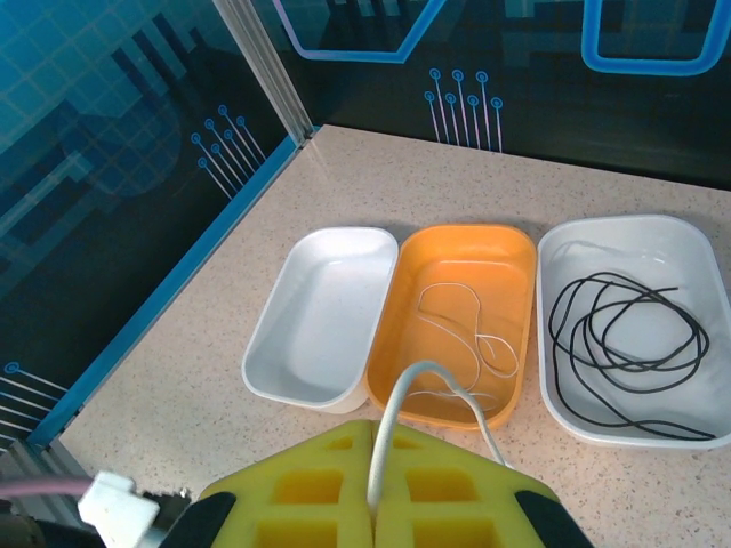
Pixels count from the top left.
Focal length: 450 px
Prompt: Quick one: depth of the orange tray at pixel (514, 257)?
Options: 546 millimeters | 1034 millimeters
Response: 546 millimeters

Prompt: Compute the depth difference, pixel (88, 457) minus pixel (134, 513).
Options: 963 millimeters | 440 millimeters | 2107 millimeters | 4613 millimeters
Response: 440 millimeters

Prompt: Between pixel (271, 184) and the empty white tray at pixel (326, 314), which is further from where the shot was taken?
Options: the empty white tray at pixel (326, 314) | pixel (271, 184)
Response: pixel (271, 184)

Prompt: what is distance of pixel (597, 143) to the camera
Options: 588 millimeters | 157 millimeters | 304 millimeters | 81 millimeters
Response: 588 millimeters

Prompt: Distance from the orange tray at pixel (514, 257) to the empty white tray at pixel (326, 314)?
Options: 159 millimeters | 258 millimeters
Response: 258 millimeters

Prompt: Verify: pixel (56, 113) has smaller depth from the camera than pixel (650, 480).
Options: No | Yes
Response: No

Prompt: Distance of pixel (202, 322) from the lens?
Options: 384 millimeters | 690 millimeters
Response: 690 millimeters

Prompt: dist pixel (650, 480) to pixel (202, 322)?
Options: 598 millimeters | 2328 millimeters | 1180 millimeters
Response: 598 millimeters

